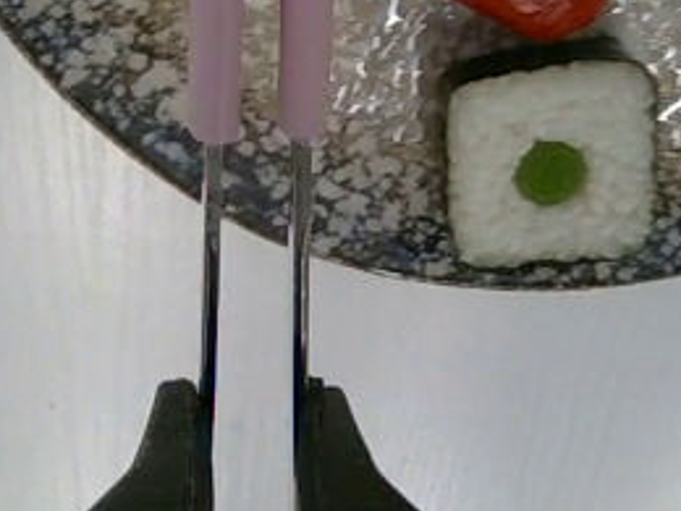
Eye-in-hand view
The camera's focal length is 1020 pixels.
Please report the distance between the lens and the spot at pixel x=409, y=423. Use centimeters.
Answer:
28.2 cm.
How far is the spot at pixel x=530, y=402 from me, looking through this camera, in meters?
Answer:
0.277 m.
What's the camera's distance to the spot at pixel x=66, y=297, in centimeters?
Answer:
26.1 cm.
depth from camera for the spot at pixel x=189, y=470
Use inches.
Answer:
4.2 in.
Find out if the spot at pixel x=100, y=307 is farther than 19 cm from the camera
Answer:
Yep.
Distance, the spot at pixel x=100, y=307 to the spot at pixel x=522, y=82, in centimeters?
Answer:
12.5 cm.
